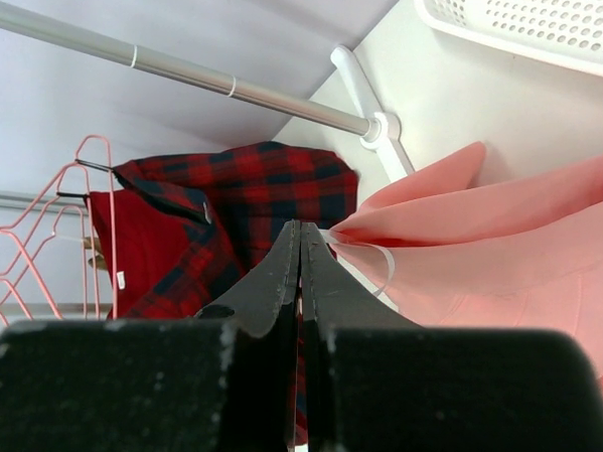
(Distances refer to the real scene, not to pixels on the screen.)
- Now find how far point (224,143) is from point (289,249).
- approximately 100.6 centimeters
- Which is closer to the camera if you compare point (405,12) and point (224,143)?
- point (405,12)
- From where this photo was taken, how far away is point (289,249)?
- approximately 11.4 centimeters
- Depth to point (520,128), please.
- approximately 48.0 centimeters
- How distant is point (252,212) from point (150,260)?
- approximately 23.9 centimeters
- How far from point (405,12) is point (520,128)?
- approximately 37.9 centimeters
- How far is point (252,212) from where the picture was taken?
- approximately 79.7 centimeters
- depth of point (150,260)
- approximately 81.7 centimeters
